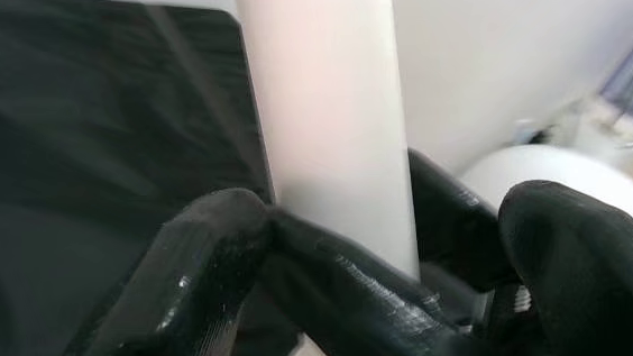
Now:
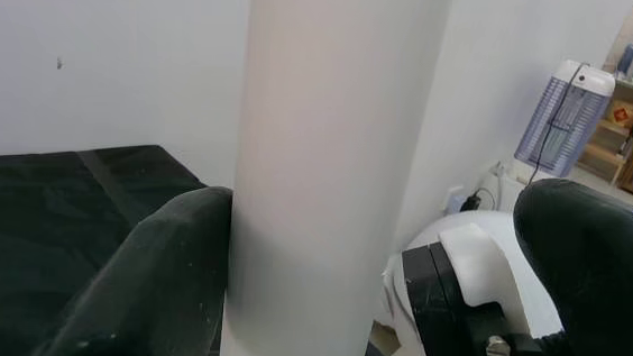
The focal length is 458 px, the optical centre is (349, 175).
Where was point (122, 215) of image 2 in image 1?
[186, 73]
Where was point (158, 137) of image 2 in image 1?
[229, 1]
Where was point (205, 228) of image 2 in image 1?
on the gripper
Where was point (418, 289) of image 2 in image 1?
moved
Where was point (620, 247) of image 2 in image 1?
on the gripper
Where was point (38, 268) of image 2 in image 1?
[99, 106]
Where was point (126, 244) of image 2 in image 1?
on the gripper
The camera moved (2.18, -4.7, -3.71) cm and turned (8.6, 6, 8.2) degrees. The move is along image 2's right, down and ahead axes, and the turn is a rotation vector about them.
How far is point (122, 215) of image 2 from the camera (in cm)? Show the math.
Match in image 1: (186, 73)
Lens distortion: small
Without the rotation = (186, 73) rotated by (-8.6, -6, -8.2) degrees = (125, 168)
Parallax in y = 168 − 215 = -47 px
Pixels from centre = 168 − 175 = -7 px
Depth = (focal length × move down − pixels from centre × move ahead) ÷ parallax = (458 × (-4.7) − (-7) × (-3.71)) ÷ (-47) = (-2152.6 − 25.97) ÷ (-47) = -2178.57 ÷ (-47) = 46.4 cm
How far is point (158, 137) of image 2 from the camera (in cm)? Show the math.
Match in image 1: (229, 1)
Lens distortion: small
Without the rotation = (229, 1) rotated by (-8.6, -6, -8.2) degrees = (164, 93)
Parallax in y = 93 − 137 = -44 px
Pixels from centre = 93 − 175 = -82 px
Depth = (focal length × move down − pixels from centre × move ahead) ÷ parallax = (458 × (-4.7) − (-82) × (-3.71)) ÷ (-44) = (-2152.6 − 304.22) ÷ (-44) = -2456.82 ÷ (-44) = 55.8 cm
